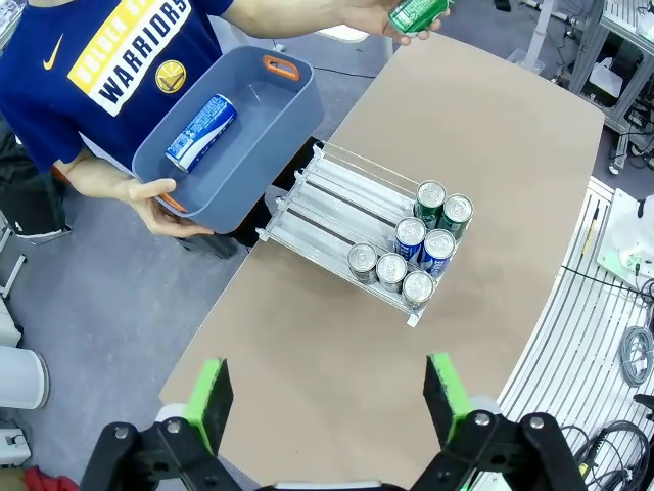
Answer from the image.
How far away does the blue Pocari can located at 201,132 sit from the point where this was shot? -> ~63.7 cm
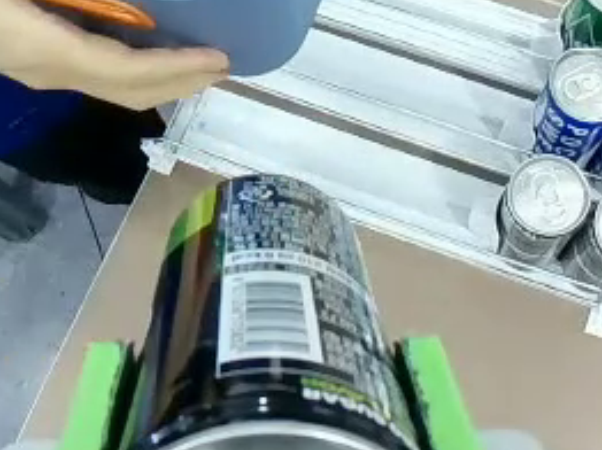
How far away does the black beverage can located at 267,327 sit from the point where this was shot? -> ~12.7 cm
